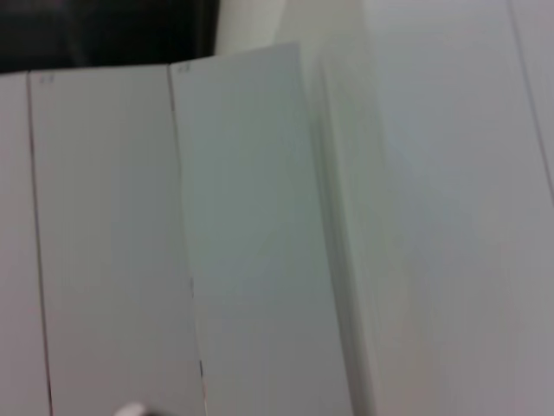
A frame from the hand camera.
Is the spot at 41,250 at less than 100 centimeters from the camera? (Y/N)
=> N.
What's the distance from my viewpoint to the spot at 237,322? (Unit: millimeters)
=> That's 1409 millimeters.
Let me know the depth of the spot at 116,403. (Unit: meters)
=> The spot at 116,403 sits about 1.424 meters away.
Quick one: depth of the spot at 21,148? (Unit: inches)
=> It's 58.8 inches away.
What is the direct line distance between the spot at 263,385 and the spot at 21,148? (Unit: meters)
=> About 0.941 meters.
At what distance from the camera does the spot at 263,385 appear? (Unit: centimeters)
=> 137.9 centimeters from the camera.
